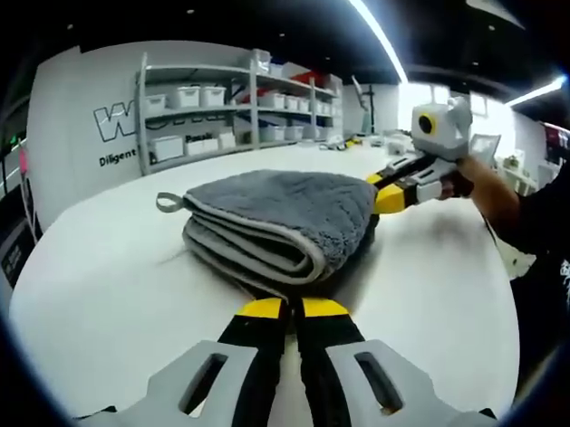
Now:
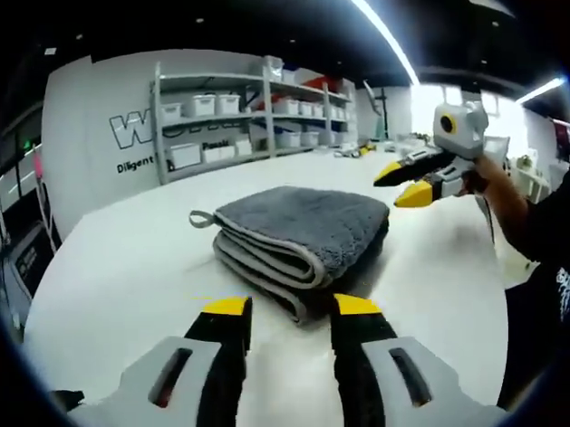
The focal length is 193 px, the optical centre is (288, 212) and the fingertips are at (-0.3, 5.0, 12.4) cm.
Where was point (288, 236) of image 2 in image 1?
[274, 218]
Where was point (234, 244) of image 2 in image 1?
[206, 230]
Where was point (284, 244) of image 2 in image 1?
[270, 228]
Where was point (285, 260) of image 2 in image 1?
[271, 249]
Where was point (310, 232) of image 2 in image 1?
[300, 215]
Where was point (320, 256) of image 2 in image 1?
[318, 243]
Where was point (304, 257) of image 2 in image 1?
[296, 244]
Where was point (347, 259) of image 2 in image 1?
[348, 247]
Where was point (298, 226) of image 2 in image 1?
[284, 208]
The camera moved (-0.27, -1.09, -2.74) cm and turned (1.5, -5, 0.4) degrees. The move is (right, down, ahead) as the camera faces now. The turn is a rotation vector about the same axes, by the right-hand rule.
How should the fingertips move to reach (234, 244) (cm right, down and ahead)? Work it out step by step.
Match in image 1: (206, 230)
Lens distortion: small
With the camera's turn undone = (206, 230) rotated by (-1.5, 5, -0.4) degrees = (225, 235)
Parallax in x = 225 - 234 = -9 px, too small to triangulate
Depth by eye ≈ 21.2 cm
Right of the camera ≈ -6.2 cm
Down from the camera ≈ 3.7 cm
Offset = (right, down, depth) - fingertips = (-6.2, 3.7, 21.2) - (-0.3, 5.0, 12.4) = (-5.9, -1.3, 8.8) cm
If I closed now, would that point be between the fingertips? no
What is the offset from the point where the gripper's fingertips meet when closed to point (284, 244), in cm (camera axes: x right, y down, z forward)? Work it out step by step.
Match in image 1: (270, 228)
Lens distortion: small
With the camera's turn undone = (270, 228) rotated by (-1.5, 5, -0.4) degrees = (287, 233)
Parallax in y = 233 - 244 = -11 px
Pixels from centre = 233 - 212 = 21 px
Depth = (focal length · move down - pixels from centre · move ahead) / parallax = (193 · (-1.09) - 21 · (-2.74)) / (-11) = (-210.37 - (-57.54)) / (-11) = -152.83 / (-11) = 13.9 cm
Right of the camera = (x - centre x) · depth / focal length = (284 - 288) · 13.9 / 193 = -0.3 cm
Down from the camera = (y - centre y) · depth / focal length = (244 - 212) · 13.9 / 193 = 2.3 cm
Offset = (right, down, depth) - fingertips = (-0.3, 2.3, 13.9) - (-0.3, 5.0, 12.4) = (0.0, -2.7, 1.5) cm
If I closed now, would that point be between the fingertips? no
